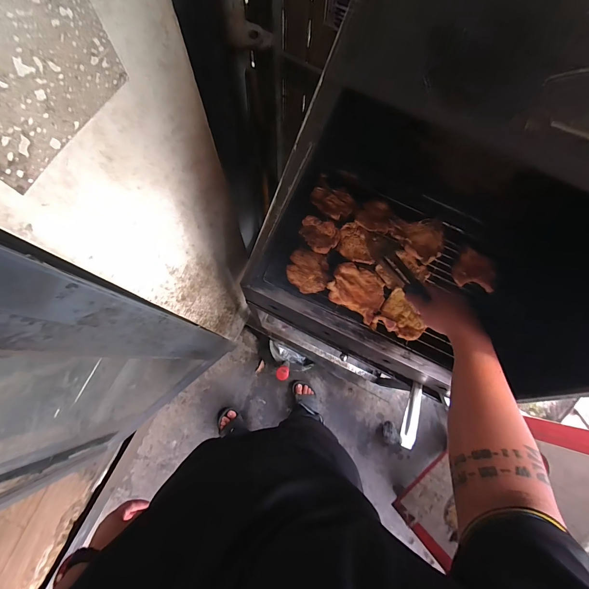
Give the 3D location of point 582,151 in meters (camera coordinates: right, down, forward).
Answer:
(0.158, -0.078, 0.163)

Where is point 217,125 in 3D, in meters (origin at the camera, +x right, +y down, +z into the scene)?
(-0.175, -0.384, 0.674)

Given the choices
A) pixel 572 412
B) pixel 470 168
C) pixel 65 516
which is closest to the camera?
pixel 470 168

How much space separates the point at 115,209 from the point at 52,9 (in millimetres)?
161

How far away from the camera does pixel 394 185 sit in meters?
0.710

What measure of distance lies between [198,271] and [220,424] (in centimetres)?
102.7

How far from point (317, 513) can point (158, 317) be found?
35.1 centimetres

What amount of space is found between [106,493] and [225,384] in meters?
0.627

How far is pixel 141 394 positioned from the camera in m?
1.353

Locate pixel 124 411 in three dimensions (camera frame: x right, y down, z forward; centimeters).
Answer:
(-74.6, 51.5, 130.4)

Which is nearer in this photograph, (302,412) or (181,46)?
(181,46)

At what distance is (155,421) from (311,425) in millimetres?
929

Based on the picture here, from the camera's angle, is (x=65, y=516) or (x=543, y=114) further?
(x=65, y=516)

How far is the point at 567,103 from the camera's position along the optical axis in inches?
5.82

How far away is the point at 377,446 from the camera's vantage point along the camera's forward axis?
1.476 metres

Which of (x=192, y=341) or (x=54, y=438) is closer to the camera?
(x=192, y=341)

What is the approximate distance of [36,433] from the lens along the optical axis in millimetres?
1366

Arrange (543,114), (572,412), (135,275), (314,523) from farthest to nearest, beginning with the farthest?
1. (572,412)
2. (135,275)
3. (314,523)
4. (543,114)

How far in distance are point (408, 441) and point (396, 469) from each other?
87.5 cm

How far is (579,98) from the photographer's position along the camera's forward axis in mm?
144

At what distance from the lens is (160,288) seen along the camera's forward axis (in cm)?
48.1

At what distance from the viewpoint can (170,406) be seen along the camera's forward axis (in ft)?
4.347

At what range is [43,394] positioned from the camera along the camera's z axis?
4.632ft
